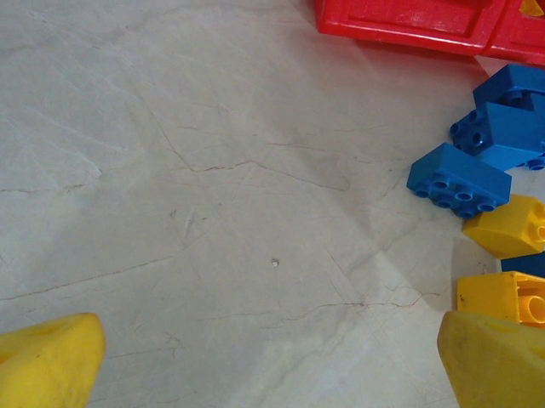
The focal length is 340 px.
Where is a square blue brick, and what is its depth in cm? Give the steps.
Pixel: (451, 178)
Edge pixels: (417, 161), (500, 204)
Span in pixels = √((500 - 417)² + (204 - 161)²) = 93 px
Actual span ≈ 5.3 cm
Distance from the camera = focal length × actual span / span in pixels = 340 × 5.3 / 93 = 19.4 cm
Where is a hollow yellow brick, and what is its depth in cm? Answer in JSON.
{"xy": [509, 231], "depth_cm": 19.5}
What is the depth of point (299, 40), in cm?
23.4
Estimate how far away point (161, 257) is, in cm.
17.0
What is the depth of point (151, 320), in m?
0.160
